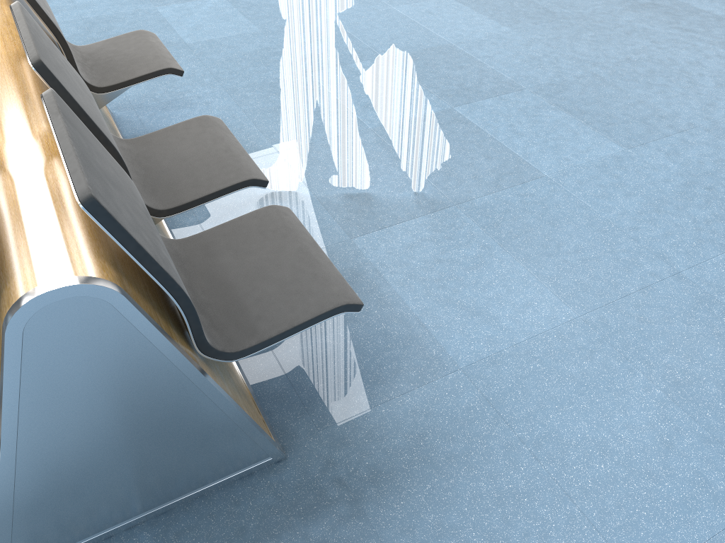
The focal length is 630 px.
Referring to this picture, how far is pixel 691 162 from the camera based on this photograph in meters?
2.91

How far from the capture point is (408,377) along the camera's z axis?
193cm

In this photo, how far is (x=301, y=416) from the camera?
1822 millimetres

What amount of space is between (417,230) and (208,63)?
1.94m

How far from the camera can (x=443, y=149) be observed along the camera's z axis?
2562 mm

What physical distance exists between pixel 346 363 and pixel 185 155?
897 millimetres

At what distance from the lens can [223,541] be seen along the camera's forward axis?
1.54 m

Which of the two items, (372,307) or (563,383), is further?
(372,307)

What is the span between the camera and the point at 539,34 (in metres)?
4.07

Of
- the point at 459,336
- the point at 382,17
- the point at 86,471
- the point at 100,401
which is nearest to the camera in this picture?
the point at 100,401

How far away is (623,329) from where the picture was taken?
210 centimetres

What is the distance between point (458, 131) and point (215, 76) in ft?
4.72

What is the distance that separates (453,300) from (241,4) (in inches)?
127

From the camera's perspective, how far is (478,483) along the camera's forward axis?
1.67 meters

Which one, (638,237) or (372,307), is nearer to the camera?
(372,307)

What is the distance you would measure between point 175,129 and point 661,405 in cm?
186

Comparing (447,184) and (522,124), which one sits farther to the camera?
(522,124)

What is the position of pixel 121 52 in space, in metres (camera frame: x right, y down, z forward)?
(-1.07, -0.98, 2.80)

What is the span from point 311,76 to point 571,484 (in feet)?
5.41

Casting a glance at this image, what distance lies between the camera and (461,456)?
1727 mm

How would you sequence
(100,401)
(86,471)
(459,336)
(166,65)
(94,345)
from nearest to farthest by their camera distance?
(94,345), (100,401), (86,471), (459,336), (166,65)

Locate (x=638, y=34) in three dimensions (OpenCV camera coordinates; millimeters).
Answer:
(1798, -1544, 4093)

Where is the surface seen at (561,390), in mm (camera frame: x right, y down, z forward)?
(602, 361, 1902)
